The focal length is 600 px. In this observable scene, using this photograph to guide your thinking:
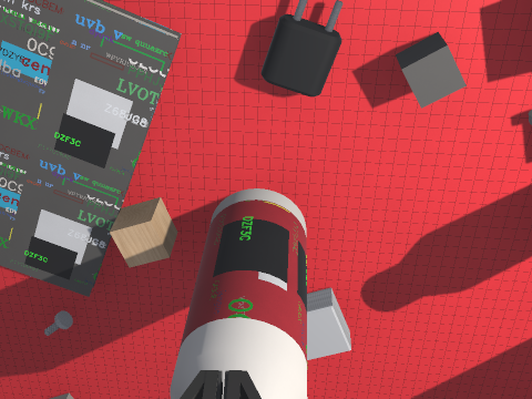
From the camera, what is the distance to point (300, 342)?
0.307 m

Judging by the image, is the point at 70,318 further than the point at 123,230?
Yes

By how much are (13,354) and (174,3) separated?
333mm

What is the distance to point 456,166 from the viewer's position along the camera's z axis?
392mm

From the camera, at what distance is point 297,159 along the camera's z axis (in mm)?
395

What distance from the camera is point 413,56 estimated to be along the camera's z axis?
1.110 ft

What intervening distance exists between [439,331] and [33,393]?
1.160 feet

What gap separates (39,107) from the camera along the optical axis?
1.224 feet

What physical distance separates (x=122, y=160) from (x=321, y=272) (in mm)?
164

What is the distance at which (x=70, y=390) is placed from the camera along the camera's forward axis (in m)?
0.523

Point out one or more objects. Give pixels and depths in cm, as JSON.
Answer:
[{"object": "block", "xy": [430, 70], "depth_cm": 33.3}, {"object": "book", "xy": [29, 129], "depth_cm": 38.1}, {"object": "bottle", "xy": [250, 297], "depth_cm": 31.1}, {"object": "cube", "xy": [144, 232], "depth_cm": 39.4}, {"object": "plug", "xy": [301, 52], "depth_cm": 33.7}]

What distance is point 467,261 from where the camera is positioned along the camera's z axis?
1.410ft

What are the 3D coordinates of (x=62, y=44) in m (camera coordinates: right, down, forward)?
(-0.120, -0.092, 0.351)

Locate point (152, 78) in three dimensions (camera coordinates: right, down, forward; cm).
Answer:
(-6.8, -7.3, 35.9)

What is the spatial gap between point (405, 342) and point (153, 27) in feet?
0.981

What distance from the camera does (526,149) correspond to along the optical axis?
38.3 centimetres
